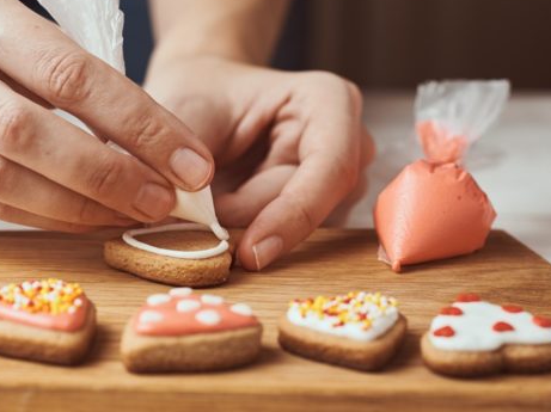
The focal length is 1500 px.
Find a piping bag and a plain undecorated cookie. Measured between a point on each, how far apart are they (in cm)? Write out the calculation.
Piping bag: pixel (441, 178), depth ≈ 74.2 cm
Plain undecorated cookie: pixel (171, 264), depth ≈ 68.4 cm
Offset across the image ≈ 13.7 cm
Depth offset = 74.2 − 68.4 = 5.8 cm
Total distance = √(offset across the image² + depth offset²) = √(13.7² + 5.8²) = 14.9 cm
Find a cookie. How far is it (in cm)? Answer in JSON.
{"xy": [490, 339], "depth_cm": 59.7}
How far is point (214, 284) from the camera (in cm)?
69.2
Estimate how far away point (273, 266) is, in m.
0.721
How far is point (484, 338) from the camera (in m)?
0.597
